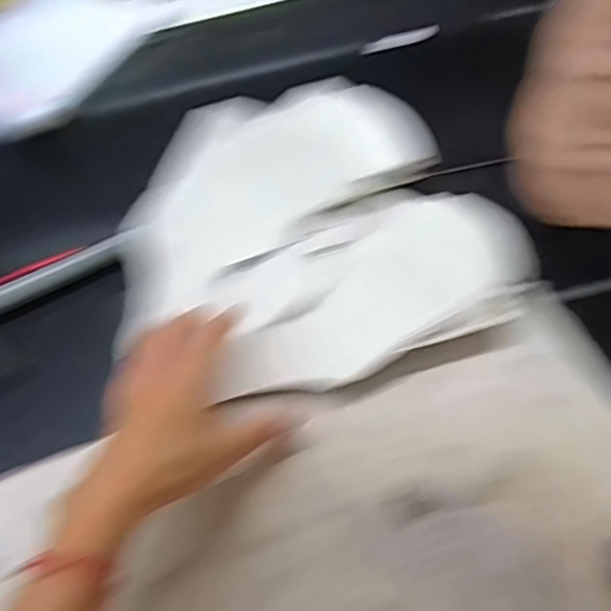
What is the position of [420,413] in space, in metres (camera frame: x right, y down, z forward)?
(0.073, 0.069, 0.394)

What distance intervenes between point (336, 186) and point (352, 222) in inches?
1.66

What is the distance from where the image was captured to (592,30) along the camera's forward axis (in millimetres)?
391

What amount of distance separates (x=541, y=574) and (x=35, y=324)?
1.257 ft

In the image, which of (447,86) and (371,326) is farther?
(447,86)

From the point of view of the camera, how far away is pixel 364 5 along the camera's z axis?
62.6 centimetres

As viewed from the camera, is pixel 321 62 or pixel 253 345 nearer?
pixel 253 345

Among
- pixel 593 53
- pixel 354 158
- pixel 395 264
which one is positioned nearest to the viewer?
pixel 593 53

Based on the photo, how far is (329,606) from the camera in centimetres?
33.3

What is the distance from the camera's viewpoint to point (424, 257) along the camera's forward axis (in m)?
0.464

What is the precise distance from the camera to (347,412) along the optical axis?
395 mm

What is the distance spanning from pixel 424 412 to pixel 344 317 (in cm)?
8.6

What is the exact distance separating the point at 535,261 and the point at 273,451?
23.2 centimetres

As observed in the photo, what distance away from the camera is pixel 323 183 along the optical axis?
1.724 feet

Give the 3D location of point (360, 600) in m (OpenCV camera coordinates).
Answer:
(0.030, 0.159, 0.334)

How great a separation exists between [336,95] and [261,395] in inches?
12.17

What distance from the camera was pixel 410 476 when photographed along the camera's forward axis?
14.68 inches

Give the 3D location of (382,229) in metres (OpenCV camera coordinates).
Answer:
(0.061, -0.060, 0.491)

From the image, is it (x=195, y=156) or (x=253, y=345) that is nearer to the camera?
(x=253, y=345)

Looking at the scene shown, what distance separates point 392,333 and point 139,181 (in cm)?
25.8

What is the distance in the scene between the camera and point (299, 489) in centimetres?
36.7

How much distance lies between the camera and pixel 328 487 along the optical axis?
0.370 metres

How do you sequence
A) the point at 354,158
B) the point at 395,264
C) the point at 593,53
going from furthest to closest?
1. the point at 354,158
2. the point at 395,264
3. the point at 593,53
